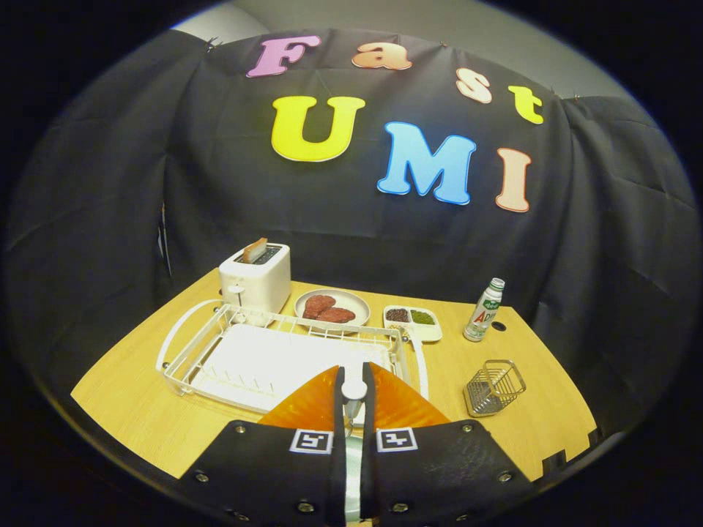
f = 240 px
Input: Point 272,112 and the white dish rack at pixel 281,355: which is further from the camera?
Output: point 272,112
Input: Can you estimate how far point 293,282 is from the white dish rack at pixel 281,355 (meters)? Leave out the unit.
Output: 0.374
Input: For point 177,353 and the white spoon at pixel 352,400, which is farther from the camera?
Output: point 177,353
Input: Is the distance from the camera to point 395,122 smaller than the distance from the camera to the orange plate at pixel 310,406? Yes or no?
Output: no
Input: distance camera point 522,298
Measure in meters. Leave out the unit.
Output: 0.925
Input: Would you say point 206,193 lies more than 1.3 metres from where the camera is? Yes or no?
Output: no
